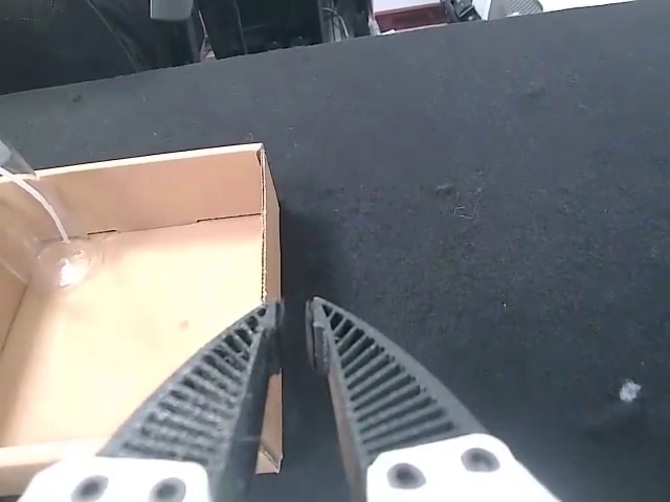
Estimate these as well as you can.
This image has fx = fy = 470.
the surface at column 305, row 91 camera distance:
35.6 centimeters
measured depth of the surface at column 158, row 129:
35.1 centimeters
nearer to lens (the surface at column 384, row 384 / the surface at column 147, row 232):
the surface at column 384, row 384
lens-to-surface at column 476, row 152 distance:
29.8 centimeters
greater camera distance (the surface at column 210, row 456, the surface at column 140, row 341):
the surface at column 140, row 341
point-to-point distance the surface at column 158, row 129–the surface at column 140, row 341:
17.3 centimeters
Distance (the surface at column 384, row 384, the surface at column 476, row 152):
23.0 centimeters
